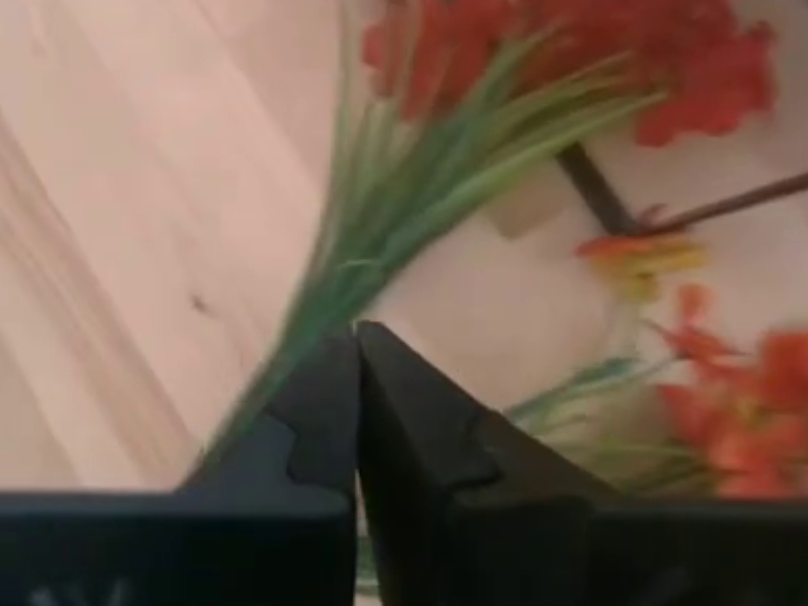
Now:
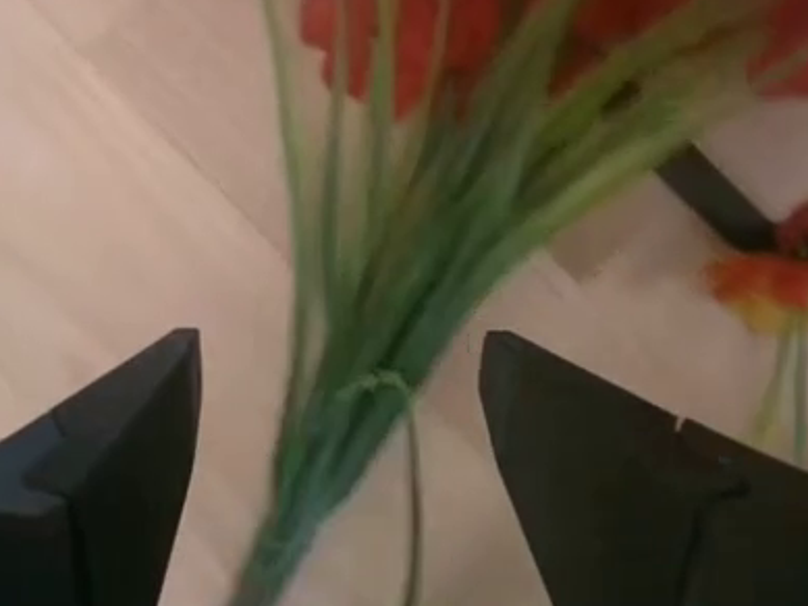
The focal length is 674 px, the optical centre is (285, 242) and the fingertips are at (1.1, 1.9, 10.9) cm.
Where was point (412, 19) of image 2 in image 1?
[426, 59]
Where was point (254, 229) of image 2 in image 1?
[306, 169]
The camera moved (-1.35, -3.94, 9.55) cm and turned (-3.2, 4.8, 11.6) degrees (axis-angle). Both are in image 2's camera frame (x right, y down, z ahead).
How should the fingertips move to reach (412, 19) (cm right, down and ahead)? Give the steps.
In image 1: (426, 59)
Lens distortion: small
Without the rotation = (426, 59) rotated by (3.2, -4.8, -11.6) degrees = (327, 1)
Disparity in x = 327 - 412 = -85 px
Pixels from centre = 327 - 285 = 42 px
Depth = (focal length * move right - pixels from centre * move ahead) / disparity = (674 * (-1.35) - 42 * 9.55) / (-85) = (-909.9 - 401.1) / (-85) = -1311 / (-85) = 15.4 cm
Right of the camera = (x - centre x) * depth / focal length = (412 - 285) * 15.4 / 674 = 2.9 cm
Down from the camera = (y - centre y) * depth / focal length = (19 - 242) * 15.4 / 674 = -5.1 cm
Offset = (right, down, depth) - fingertips = (2.9, -5.1, 15.4) - (1.1, 1.9, 10.9) = (1.8, -7.0, 4.5) cm
If I closed now, would that point be between the fingertips? no
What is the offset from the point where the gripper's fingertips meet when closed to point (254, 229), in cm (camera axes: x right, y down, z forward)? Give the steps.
In image 1: (306, 169)
Lens distortion: small
Without the rotation = (306, 169) rotated by (3.2, -4.8, -11.6) degrees = (231, 134)
Disparity in y = 134 - 229 = -95 px
Pixels from centre = 134 - 242 = -108 px
Depth = (focal length * move down - pixels from centre * move ahead) / disparity = (674 * (-3.94) - (-108) * 9.55) / (-95) = (-2655.56 - (-1031.4)) / (-95) = -1624.16 / (-95) = 17.1 cm
Right of the camera = (x - centre x) * depth / focal length = (254 - 285) * 17.1 / 674 = -0.8 cm
Down from the camera = (y - centre y) * depth / focal length = (229 - 242) * 17.1 / 674 = -0.3 cm
Offset = (right, down, depth) - fingertips = (-0.8, -0.3, 17.1) - (1.1, 1.9, 10.9) = (-1.9, -2.2, 6.2) cm
If I closed now, would that point be between the fingertips? no
